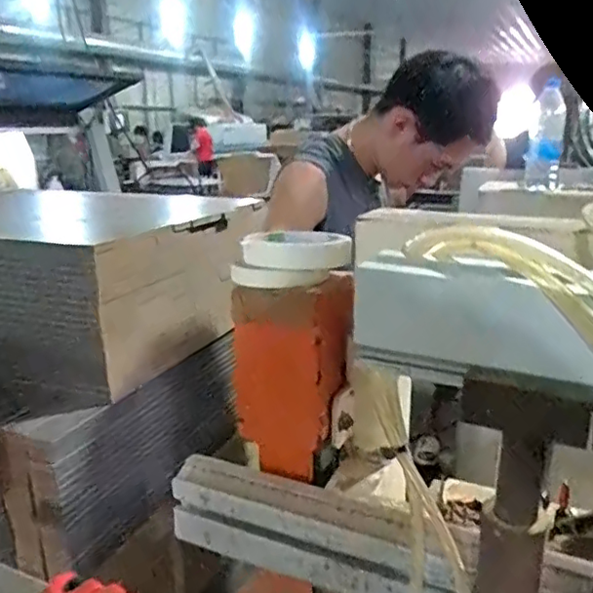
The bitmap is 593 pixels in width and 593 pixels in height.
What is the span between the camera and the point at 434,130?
1019 mm

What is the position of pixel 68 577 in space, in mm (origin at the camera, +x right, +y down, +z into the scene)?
(-236, 291, 623)

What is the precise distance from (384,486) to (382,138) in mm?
690

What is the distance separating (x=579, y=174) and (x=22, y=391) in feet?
4.694

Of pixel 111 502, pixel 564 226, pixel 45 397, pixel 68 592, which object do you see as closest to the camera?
pixel 564 226

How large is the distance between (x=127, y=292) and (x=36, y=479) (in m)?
0.350

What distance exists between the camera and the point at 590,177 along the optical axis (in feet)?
5.156

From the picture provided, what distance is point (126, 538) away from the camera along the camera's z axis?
1143 mm

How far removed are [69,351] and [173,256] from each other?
0.296m

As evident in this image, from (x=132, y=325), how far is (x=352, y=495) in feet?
2.545

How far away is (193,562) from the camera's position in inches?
47.88

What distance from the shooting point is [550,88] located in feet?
3.780

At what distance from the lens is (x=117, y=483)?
1.097 metres

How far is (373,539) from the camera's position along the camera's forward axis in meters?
0.445

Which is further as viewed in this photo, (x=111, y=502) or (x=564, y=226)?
(x=111, y=502)

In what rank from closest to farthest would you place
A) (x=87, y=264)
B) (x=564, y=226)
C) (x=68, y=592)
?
(x=564, y=226) < (x=68, y=592) < (x=87, y=264)

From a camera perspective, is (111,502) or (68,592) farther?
(111,502)

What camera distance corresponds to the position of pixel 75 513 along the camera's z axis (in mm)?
1073

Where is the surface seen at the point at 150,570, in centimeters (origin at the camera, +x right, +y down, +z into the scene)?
(-28.7, 53.8, 118.4)

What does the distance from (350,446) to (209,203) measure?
3.820 ft

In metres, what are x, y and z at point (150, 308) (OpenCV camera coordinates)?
(-0.277, 0.023, 1.143)

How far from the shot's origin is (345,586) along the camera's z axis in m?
0.456
